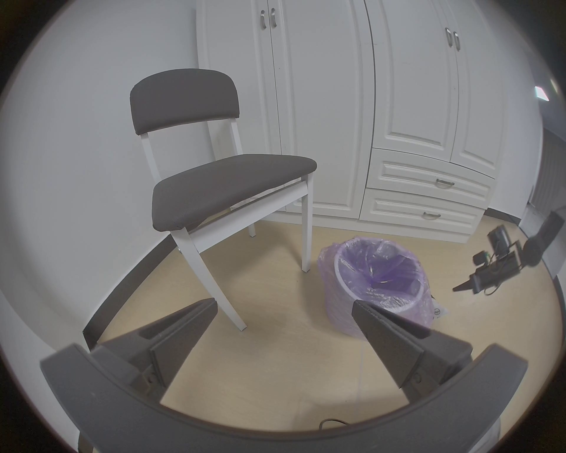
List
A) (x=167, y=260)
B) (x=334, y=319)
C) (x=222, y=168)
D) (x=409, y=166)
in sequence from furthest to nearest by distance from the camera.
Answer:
(x=167, y=260) > (x=409, y=166) > (x=222, y=168) > (x=334, y=319)

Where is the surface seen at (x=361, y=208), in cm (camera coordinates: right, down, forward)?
(40.3, -9.2, 71.8)

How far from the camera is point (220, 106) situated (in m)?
0.445

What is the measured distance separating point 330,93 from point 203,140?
82.6 centimetres

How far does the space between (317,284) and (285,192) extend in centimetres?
39.3

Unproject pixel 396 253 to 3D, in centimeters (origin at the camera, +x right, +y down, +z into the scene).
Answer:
(30.9, 7.1, 35.0)

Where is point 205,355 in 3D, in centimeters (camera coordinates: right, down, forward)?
(-24.5, 40.7, 36.3)

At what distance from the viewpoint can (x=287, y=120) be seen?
580 millimetres

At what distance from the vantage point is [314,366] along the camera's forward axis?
0.333 m

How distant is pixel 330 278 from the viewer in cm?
33.1

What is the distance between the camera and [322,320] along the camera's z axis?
0.448 m

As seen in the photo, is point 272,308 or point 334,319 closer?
point 334,319

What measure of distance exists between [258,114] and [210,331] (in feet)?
2.936

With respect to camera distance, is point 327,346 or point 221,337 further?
point 221,337

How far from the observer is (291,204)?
2.712 ft

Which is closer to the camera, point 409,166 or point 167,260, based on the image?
point 409,166

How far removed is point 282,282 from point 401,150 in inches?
29.40

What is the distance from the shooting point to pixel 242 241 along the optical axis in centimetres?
82.1

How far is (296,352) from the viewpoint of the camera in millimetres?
372

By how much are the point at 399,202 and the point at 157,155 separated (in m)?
1.255

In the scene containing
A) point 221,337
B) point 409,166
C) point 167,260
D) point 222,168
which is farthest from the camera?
point 167,260

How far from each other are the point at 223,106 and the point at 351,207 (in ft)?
2.365

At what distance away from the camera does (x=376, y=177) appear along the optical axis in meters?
0.606
